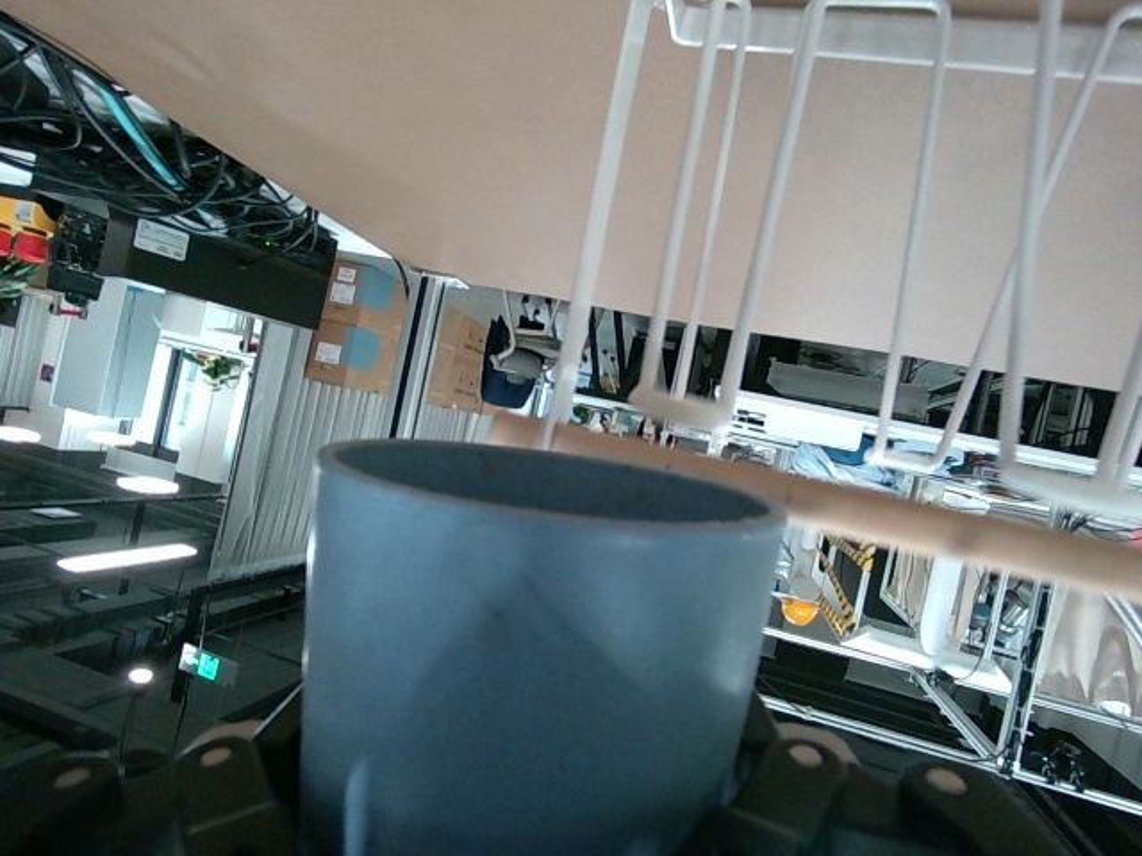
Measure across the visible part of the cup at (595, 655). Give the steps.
Real size ≈ 7.3 cm
Endpoints: (303, 645), (756, 661)
Size in pixels = √((756 − 303)² + (661 − 645)²) = 453 px
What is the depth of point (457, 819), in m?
0.097
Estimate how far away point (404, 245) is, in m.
0.787
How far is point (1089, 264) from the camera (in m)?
0.421
